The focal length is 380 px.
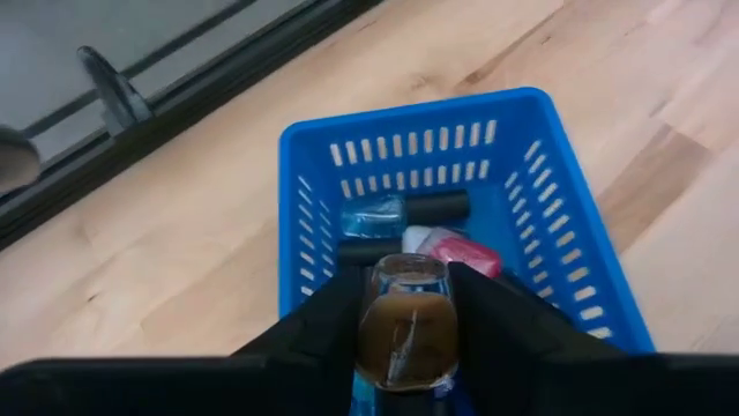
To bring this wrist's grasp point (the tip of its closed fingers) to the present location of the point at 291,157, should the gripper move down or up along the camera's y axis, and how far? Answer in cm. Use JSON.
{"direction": "up", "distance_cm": 4.1}

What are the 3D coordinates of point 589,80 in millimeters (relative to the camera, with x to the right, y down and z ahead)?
(132, -80, 225)

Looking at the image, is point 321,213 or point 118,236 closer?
point 321,213

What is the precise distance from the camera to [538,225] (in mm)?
161

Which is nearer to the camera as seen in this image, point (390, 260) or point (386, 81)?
point (390, 260)

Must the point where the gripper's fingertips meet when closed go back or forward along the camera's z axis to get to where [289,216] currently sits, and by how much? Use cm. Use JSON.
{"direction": "forward", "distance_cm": 3.6}

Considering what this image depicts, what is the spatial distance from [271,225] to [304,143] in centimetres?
6.3

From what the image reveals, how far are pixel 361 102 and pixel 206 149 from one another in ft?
0.33

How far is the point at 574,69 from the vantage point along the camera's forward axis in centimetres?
22.9

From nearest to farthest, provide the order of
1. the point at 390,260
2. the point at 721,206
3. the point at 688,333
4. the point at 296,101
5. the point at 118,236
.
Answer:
1. the point at 390,260
2. the point at 688,333
3. the point at 721,206
4. the point at 118,236
5. the point at 296,101

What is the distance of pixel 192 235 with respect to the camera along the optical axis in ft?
0.68

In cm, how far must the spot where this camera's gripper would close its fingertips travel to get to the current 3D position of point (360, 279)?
2.1

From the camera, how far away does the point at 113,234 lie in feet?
0.70

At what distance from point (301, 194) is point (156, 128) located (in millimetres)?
129

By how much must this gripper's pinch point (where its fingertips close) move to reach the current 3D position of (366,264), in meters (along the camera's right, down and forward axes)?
(-0.013, 0.005, 0.065)

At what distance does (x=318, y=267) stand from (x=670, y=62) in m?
0.24

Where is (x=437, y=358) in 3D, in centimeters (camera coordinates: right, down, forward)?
(1.5, 3.3, 8.3)

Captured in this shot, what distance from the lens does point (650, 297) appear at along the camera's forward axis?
6.64 inches

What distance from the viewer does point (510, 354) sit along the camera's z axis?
2.60 inches

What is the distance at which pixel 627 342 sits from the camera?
0.12 meters

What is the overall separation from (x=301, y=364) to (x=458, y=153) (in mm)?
142

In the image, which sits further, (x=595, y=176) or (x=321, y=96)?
(x=321, y=96)

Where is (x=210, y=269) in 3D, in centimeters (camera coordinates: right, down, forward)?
(-8.5, 3.1, 19.7)

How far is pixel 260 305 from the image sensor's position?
7.33 inches

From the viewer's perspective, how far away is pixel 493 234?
0.19m

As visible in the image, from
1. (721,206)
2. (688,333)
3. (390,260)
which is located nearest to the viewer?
(390,260)

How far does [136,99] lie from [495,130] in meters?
0.20
